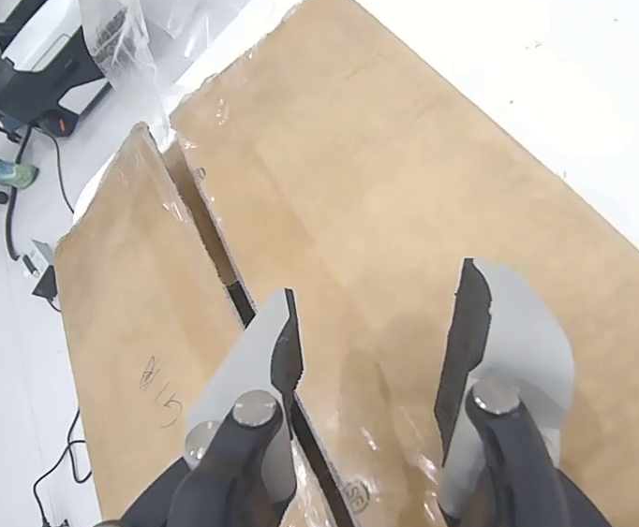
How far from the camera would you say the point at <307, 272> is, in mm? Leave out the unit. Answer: 189
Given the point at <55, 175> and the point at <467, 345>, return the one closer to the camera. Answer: point at <467, 345>
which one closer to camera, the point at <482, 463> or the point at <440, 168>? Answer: point at <482, 463>
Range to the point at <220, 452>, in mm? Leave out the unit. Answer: 79
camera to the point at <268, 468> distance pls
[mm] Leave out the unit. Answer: 82
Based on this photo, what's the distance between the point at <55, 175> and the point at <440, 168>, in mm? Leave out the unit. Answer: 2208
